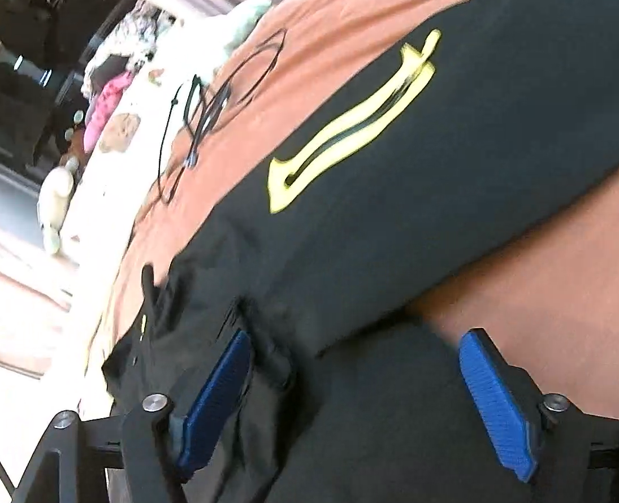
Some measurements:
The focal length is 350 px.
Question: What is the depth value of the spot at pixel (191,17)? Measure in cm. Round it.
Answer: ~101 cm

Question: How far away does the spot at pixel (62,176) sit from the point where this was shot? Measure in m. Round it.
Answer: ~1.21 m

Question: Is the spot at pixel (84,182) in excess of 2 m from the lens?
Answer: no

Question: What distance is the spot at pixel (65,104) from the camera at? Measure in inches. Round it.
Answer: ~57 in

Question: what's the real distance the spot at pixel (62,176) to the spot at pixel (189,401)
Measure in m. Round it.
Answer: ~1.58 m

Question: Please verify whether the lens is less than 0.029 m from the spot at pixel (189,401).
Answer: no

